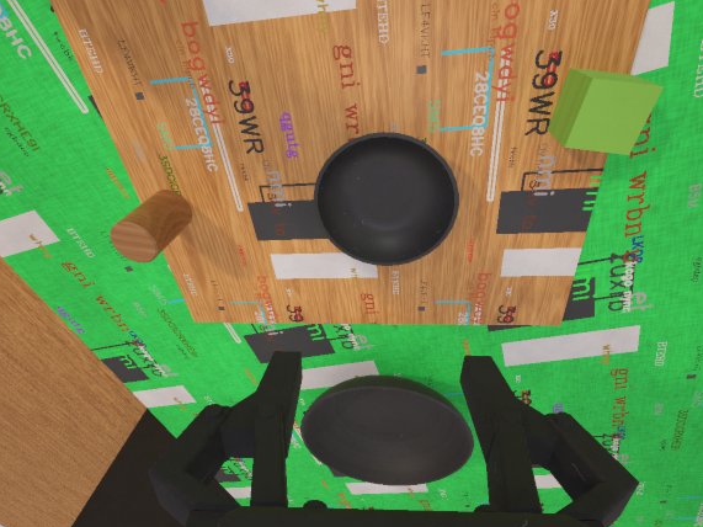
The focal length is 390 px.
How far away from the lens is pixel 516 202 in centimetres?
29.4

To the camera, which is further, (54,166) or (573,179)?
(54,166)

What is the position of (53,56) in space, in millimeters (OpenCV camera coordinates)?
(-211, -146, 280)

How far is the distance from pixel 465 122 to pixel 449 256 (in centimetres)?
10.9

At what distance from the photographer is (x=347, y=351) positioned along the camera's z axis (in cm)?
41.2

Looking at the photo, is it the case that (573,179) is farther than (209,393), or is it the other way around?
(209,393)

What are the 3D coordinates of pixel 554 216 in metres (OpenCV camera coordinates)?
(0.155, -0.036, 0.296)

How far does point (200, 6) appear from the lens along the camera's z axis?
249 mm

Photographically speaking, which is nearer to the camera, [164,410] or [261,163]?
[261,163]

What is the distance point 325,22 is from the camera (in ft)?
0.805

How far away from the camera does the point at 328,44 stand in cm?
25.2

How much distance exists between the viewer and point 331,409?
0.452 metres

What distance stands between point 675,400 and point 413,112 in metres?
0.399

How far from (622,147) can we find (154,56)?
0.304 metres

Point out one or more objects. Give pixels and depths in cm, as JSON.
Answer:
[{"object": "bowl", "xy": [385, 198], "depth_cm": 30.1}, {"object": "block", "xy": [602, 111], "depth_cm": 21.9}, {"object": "cylinder", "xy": [152, 225], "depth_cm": 28.6}]

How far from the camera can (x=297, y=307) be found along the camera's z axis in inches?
15.02

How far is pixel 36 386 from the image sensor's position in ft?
7.024

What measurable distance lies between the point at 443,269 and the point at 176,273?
0.253 m
